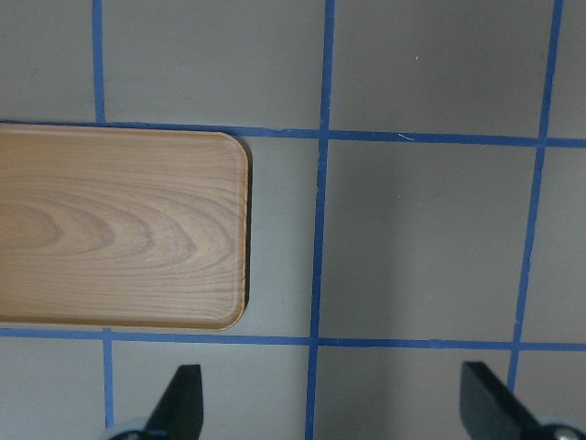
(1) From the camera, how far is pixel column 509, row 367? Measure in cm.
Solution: Somewhere near 51.0 cm.
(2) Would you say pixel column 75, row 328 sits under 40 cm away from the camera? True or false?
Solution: false
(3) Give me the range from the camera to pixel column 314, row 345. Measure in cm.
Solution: Looks like 50.3 cm.
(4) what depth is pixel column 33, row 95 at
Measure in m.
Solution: Roughly 0.454 m from the viewpoint.
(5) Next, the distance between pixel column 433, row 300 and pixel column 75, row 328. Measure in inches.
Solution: approx 16.5 in
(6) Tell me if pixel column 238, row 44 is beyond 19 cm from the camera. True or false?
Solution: true
